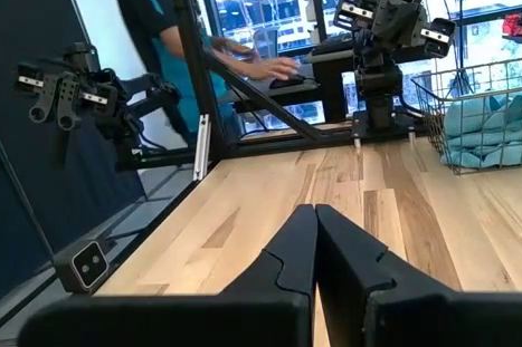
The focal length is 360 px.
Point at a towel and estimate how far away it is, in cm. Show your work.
Location: (502, 127)
Edge pixels: (510, 93), (519, 164)
Span in pixels = sqrt((519 - 510)^2 + (164 - 93)^2) = 72 px
Physical span ≈ 10.3 cm
Distance from the camera = focal length * physical span / span in pixels = 360 * 10.3 / 72 = 51.5 cm
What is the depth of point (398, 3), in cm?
51.1
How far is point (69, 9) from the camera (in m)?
2.40
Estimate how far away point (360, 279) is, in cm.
6.3
